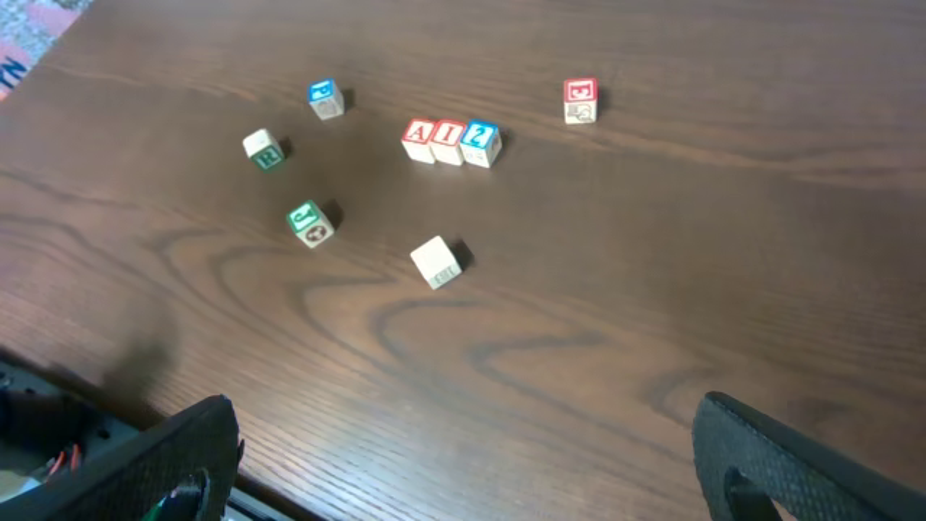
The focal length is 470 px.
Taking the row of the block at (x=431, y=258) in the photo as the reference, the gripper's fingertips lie below it.
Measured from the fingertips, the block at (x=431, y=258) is 317 millimeters away.
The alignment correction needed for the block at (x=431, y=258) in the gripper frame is 25 millimeters to the left and 99 millimeters down.
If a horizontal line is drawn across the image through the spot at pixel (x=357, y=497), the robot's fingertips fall above it.
